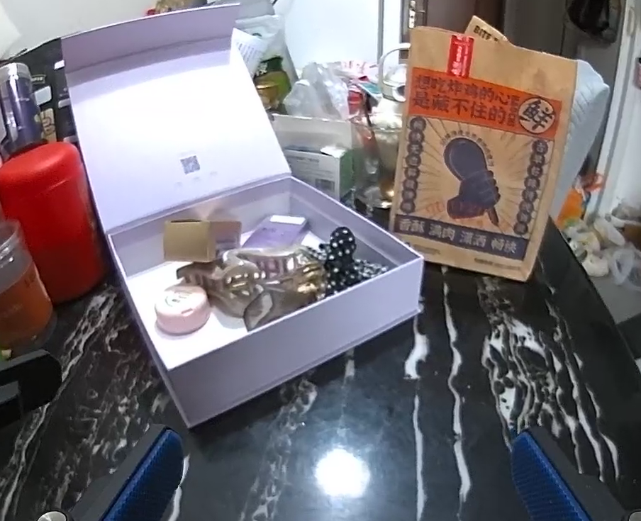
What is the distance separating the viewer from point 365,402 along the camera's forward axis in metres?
0.303

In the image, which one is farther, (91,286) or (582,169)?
(582,169)

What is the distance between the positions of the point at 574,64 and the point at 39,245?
0.517 metres

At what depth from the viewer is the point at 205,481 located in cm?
25.0

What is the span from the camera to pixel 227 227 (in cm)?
41.7

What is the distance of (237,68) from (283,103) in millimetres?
153

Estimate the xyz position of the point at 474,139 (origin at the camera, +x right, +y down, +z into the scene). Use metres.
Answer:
(0.138, -0.113, 0.372)

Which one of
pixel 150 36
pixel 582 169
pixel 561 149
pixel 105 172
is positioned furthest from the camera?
pixel 582 169

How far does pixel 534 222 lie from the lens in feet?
1.260

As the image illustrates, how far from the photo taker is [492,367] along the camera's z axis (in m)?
0.325

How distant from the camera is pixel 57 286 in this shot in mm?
397

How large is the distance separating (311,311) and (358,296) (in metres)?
0.042

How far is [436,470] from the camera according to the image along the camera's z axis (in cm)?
25.1

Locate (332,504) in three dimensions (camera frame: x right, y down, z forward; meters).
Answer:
(0.006, 0.148, 0.236)

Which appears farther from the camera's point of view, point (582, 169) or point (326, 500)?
point (582, 169)

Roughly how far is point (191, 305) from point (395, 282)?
6.83 inches

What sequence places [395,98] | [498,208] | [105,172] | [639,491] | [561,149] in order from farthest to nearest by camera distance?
[395,98], [105,172], [498,208], [561,149], [639,491]

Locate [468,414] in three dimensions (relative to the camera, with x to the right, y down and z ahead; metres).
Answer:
(0.106, 0.110, 0.287)

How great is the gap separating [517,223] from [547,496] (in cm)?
35.0

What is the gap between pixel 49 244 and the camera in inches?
14.67

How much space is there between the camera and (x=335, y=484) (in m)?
0.248

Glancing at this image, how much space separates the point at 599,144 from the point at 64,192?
2.158 metres

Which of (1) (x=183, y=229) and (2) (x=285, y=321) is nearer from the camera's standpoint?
(2) (x=285, y=321)
